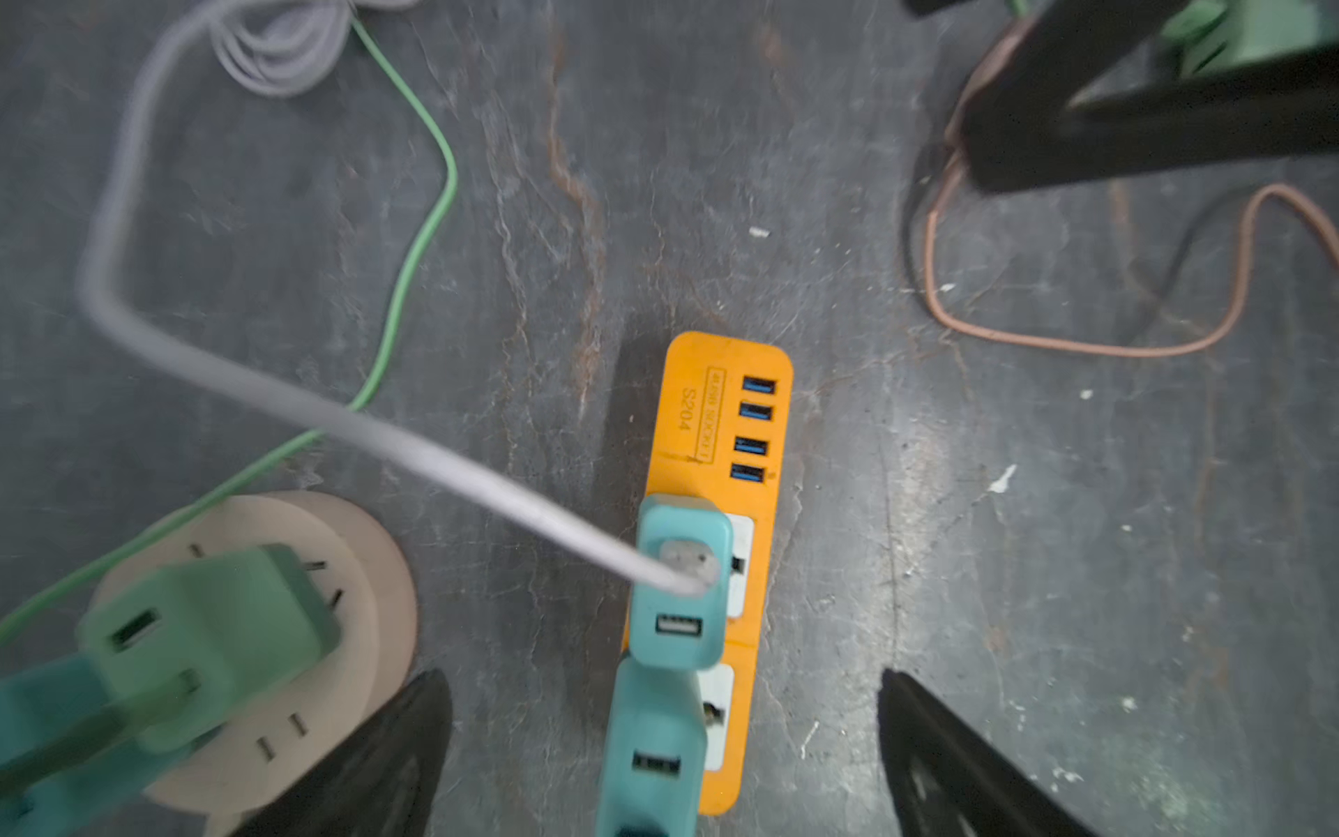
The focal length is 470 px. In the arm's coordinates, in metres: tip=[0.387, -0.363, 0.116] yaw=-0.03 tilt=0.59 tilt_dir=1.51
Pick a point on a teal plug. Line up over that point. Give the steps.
Teal plug: at (657, 727)
Where the gripper would land: (657, 643)
Error right in the picture ≈ 0.000 m
Error up in the picture ≈ -0.019 m
Picture right, in the arm's axes = (cos(yaw), sin(yaw)) = (cos(-0.03), sin(-0.03)) = (1.000, -0.030)
Picture up, in the arm's axes = (-sin(yaw), cos(yaw)) = (0.030, 1.000)
Move = error right × picture right + error up × picture up = 0.000 × (1.000, -0.030) + (-0.019) × (0.030, 1.000) = (-0.001, -0.019) m
Goal = tip + move = (0.387, -0.363) + (-0.001, -0.019) = (0.386, -0.382) m
Distance to move = √((-0.001)² + (-0.019)²) = 0.019 m
Lined up before moving (within 0.02 m)? 0.019 < 0.02, so yes
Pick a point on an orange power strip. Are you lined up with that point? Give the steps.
Orange power strip: at (718, 448)
Where the gripper would land: (657, 643)
Error right in the picture ≈ 0.023 m
Error up in the picture ≈ 0.053 m
Picture right, in the arm's axes = (cos(yaw), sin(yaw)) = (cos(-0.03), sin(-0.03)) = (1.000, -0.030)
Picture up, in the arm's axes = (-sin(yaw), cos(yaw)) = (0.030, 1.000)
Move = error right × picture right + error up × picture up = 0.023 × (1.000, -0.030) + 0.053 × (0.030, 1.000) = (0.025, 0.052) m
Goal = tip + move = (0.387, -0.363) + (0.025, 0.052) = (0.412, -0.311) m
Distance to move = √(0.025² + 0.052²) = 0.058 m
Lined up (within 0.02 m)? 0.058 ≥ 0.02, so no
